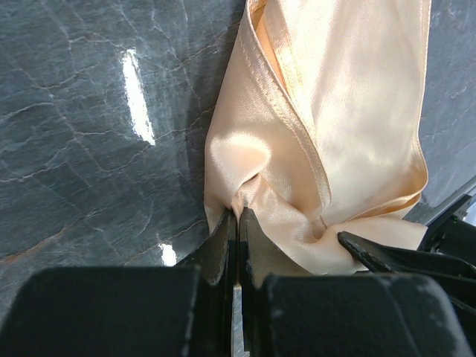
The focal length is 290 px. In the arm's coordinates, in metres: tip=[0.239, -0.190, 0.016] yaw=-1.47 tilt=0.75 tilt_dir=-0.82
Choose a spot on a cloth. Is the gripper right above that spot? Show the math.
Cloth: pixel (313, 145)
Going straight down, the gripper lands at: (226, 206)
Offset right in the picture ≈ 0.043 m
Offset up in the picture ≈ 0.031 m
Picture right, in the arm's axes = (cos(yaw), sin(yaw)) = (cos(-1.47), sin(-1.47)) = (0.101, -0.995)
Picture up, in the arm's axes = (-sin(yaw), cos(yaw)) = (0.995, 0.101)
Move = offset right × picture right + offset up × picture up = 0.043 × (0.101, -0.995) + 0.031 × (0.995, 0.101) = (0.035, -0.040) m
New position = tip + move = (0.239, -0.190) + (0.035, -0.040) = (0.274, -0.230) m
Length of the move = √(0.035² + (-0.040)²) = 0.053 m
Lined up (within 0.02 m)? 0.053 ≥ 0.02, so no
